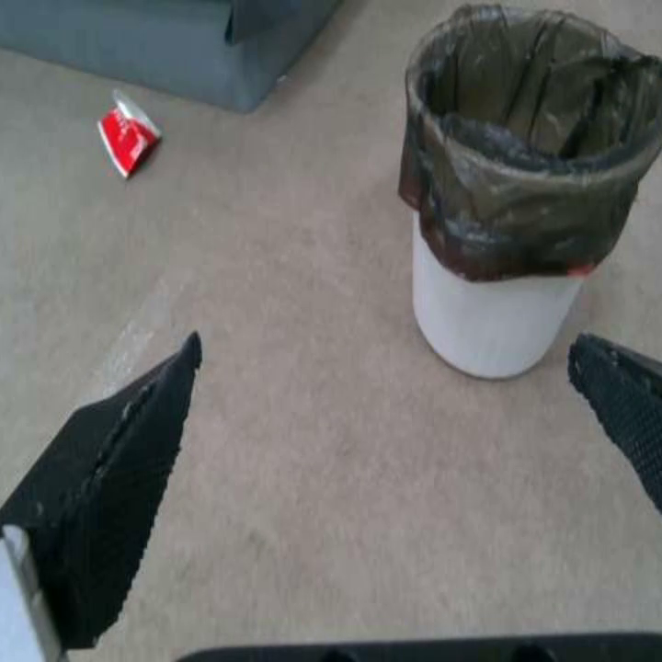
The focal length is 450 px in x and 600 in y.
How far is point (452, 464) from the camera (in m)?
0.532
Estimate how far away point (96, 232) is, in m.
0.760
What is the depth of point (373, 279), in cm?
68.6
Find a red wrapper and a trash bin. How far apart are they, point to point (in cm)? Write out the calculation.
Red wrapper: at (129, 134), depth ≈ 85.7 cm
Trash bin: at (540, 118), depth ≈ 56.6 cm
Gap in the image plane ≈ 66.3 cm
Depth gap = 85.7 - 56.6 = 29.1 cm
Straight-line distance = sqrt(gap in the image plane^2 + depth gap^2) = sqrt(66.3^2 + 29.1^2) = 72.4 cm
